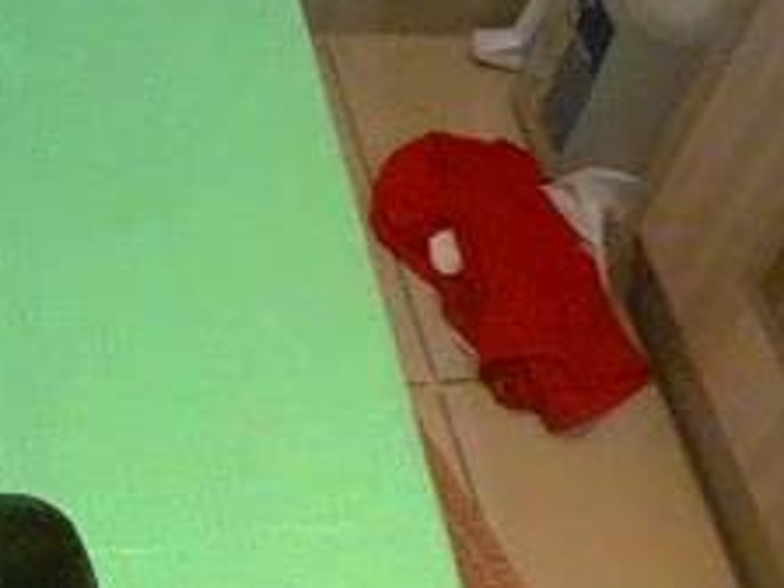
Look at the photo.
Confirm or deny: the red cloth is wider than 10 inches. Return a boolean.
False
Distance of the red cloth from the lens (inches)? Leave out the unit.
38.8
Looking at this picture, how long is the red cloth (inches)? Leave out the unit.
9.6
